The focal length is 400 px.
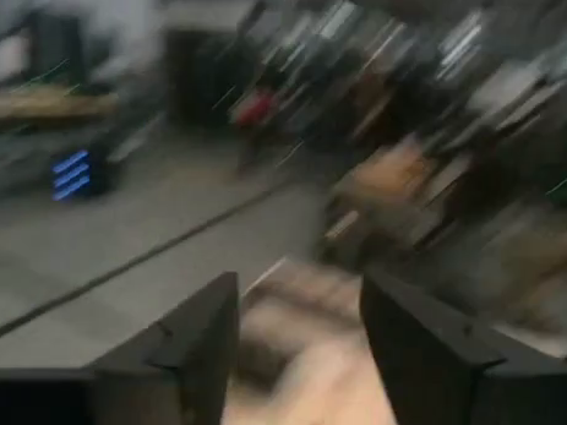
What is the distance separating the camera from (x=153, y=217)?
133.31 inches

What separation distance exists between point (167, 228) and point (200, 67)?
2069 millimetres

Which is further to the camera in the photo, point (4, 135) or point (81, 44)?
point (81, 44)

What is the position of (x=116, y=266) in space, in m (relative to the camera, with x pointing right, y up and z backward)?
(-1.107, -0.358, -2.583)

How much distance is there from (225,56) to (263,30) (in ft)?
1.62

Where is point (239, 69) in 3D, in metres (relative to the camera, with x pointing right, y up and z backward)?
(-0.483, 1.557, -4.320)

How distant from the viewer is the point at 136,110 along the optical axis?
13.581ft

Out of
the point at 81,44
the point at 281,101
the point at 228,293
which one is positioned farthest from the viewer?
the point at 281,101

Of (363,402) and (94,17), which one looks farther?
(94,17)

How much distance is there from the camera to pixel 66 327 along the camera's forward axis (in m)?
2.02

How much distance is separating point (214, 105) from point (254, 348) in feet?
13.61

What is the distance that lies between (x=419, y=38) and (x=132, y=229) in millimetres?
3125

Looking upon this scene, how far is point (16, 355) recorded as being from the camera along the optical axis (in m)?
1.79

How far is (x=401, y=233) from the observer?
2.81 metres

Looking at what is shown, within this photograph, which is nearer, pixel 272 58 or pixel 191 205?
pixel 191 205

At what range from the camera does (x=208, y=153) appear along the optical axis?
4.76 metres

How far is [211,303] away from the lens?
8.3cm

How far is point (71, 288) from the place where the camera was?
2.30 metres

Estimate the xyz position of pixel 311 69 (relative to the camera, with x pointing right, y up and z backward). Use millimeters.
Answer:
(289, 1488, -4157)

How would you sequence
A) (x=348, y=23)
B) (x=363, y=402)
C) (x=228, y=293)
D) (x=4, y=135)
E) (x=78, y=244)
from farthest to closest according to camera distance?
(x=348, y=23) → (x=4, y=135) → (x=78, y=244) → (x=363, y=402) → (x=228, y=293)

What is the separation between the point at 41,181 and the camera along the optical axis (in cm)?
350.6

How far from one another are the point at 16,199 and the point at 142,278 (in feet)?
5.47

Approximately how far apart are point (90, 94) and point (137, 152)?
0.83 m
